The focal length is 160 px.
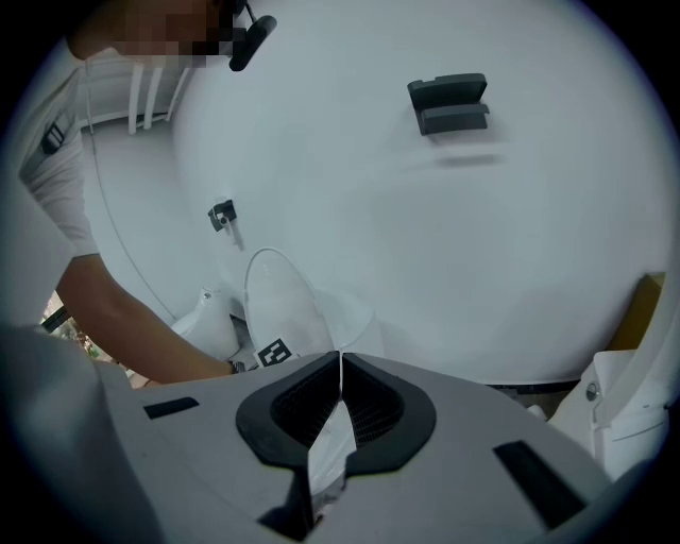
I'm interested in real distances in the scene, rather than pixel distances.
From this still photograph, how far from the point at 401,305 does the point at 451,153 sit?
0.48 meters

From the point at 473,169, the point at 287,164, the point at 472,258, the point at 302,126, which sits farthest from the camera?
the point at 287,164

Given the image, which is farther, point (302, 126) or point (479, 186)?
point (302, 126)

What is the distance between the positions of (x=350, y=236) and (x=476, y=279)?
1.342 feet

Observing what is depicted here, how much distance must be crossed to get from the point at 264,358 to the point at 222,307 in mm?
1170

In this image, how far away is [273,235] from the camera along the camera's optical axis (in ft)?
2.29

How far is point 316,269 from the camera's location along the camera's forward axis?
657 millimetres

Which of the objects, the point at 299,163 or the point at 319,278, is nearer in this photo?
the point at 299,163

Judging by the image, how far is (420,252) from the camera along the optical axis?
43.3 centimetres

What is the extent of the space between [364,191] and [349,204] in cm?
6.5

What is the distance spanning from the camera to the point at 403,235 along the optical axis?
43.6cm

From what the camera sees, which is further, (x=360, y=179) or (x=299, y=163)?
(x=299, y=163)

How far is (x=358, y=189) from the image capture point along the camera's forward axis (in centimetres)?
43.7

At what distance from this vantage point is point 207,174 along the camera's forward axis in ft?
2.52

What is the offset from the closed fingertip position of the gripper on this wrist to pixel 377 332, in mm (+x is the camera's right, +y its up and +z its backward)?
(97, -102, -299)

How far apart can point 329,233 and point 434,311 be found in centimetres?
44.8

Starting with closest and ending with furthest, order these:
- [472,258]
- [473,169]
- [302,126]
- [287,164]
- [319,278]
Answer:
[473,169]
[472,258]
[302,126]
[287,164]
[319,278]

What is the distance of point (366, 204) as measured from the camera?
44.7cm

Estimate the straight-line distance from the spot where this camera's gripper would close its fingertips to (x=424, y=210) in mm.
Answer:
414

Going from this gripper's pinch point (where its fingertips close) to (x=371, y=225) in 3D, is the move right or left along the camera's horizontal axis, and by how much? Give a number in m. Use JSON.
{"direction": "right", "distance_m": 0.091}

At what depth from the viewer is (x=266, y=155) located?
52.3 centimetres

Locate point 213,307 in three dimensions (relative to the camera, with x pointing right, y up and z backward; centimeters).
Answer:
(-98.6, -25.5, -99.8)

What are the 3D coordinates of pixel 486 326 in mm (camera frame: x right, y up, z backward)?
(471, -175, -411)

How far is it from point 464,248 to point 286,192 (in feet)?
2.06

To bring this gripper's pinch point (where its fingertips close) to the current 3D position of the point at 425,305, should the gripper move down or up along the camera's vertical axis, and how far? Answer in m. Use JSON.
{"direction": "down", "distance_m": 0.053}

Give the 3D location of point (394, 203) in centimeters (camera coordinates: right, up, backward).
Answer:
(14.1, 19.4, -40.9)

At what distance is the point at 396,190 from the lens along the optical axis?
390mm
